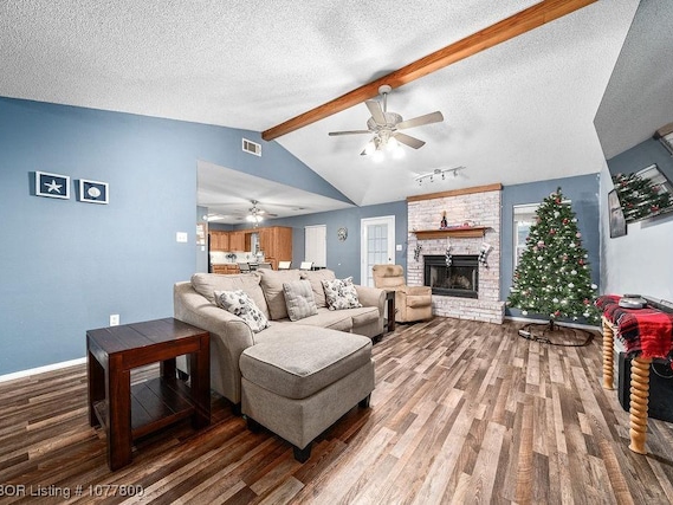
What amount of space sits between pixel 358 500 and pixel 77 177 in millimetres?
3569

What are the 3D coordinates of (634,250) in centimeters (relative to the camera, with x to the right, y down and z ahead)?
(302, -2, 275)

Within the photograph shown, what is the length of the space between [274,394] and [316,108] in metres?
3.28

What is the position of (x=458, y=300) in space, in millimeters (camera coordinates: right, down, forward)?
(2185, 870, 4866)

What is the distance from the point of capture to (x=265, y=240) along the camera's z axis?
27.2 feet

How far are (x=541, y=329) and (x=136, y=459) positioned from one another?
4.90m

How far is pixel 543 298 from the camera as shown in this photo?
3.73 metres

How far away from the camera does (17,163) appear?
7.94 feet

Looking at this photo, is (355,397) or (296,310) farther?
(296,310)

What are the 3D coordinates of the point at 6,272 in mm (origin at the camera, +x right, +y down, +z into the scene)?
(-2887, 176, 2383)

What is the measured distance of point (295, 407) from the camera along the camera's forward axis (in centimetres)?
146

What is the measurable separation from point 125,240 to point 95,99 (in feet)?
4.56

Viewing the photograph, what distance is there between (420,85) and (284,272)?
254 centimetres

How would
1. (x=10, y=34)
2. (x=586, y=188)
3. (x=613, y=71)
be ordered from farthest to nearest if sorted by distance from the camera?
(x=586, y=188) → (x=613, y=71) → (x=10, y=34)

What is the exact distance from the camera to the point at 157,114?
10.3 feet

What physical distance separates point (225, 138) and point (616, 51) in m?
4.23

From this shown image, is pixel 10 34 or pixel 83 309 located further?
pixel 83 309

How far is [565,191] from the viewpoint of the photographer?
14.3 feet

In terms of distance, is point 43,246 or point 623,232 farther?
point 623,232

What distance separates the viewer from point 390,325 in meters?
3.90

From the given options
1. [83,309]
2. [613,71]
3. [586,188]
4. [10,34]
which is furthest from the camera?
[586,188]

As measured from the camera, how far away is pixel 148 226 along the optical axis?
3.15 m

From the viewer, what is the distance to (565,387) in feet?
7.53
